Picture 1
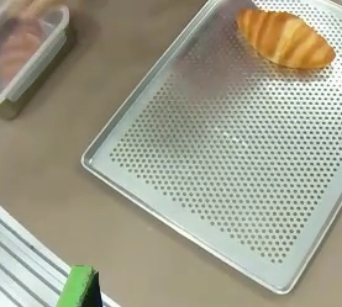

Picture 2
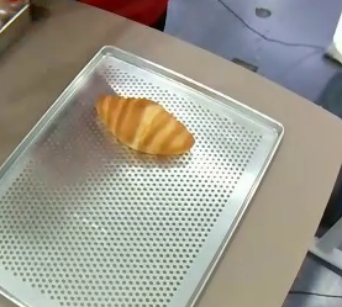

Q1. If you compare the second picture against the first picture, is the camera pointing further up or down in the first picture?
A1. down

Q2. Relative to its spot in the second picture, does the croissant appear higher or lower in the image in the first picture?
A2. higher

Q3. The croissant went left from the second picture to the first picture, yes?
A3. no

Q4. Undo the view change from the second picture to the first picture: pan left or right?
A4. right

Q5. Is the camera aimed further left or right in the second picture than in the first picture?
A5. right

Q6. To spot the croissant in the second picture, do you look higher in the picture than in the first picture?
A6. no

